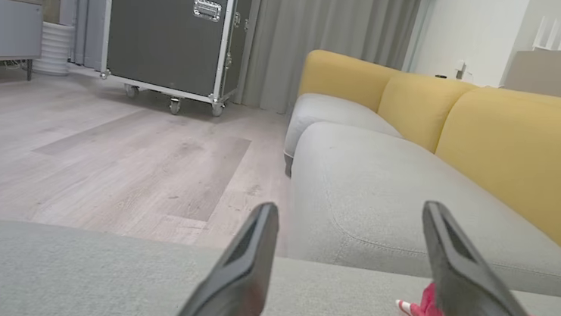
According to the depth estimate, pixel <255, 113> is 10.9 feet from the camera.
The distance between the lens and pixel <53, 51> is 9.4 feet.
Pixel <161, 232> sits 3.8 feet from the camera.
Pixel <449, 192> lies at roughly 2.7 feet from the camera.
